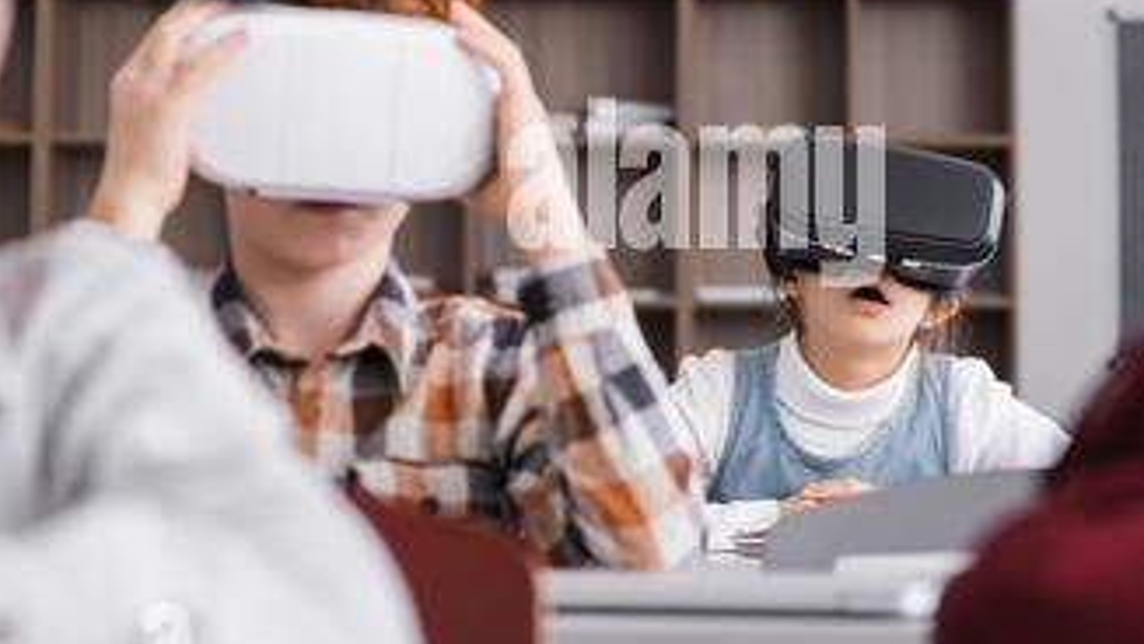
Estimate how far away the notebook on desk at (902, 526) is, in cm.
123.7
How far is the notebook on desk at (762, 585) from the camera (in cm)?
101.3
